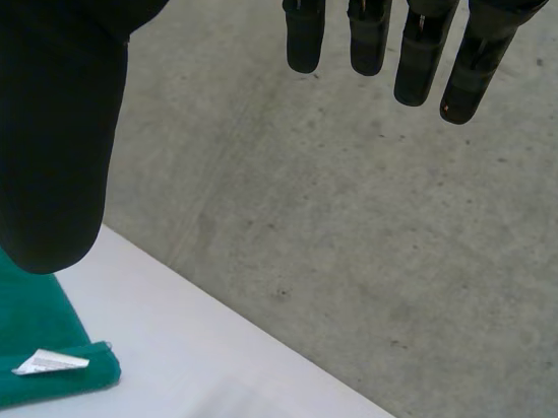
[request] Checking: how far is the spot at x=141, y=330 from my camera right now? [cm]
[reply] 54.4 centimeters
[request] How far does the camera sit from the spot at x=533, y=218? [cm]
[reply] 59.6 centimeters
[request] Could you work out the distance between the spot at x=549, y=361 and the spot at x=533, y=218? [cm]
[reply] 22.4 centimeters
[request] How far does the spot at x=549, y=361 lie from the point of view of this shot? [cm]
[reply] 60.1 centimeters
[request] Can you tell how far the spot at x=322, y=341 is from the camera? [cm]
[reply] 68.7 centimeters
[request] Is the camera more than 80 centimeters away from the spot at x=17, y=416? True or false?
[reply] false
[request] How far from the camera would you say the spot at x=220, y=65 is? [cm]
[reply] 70.9 centimeters
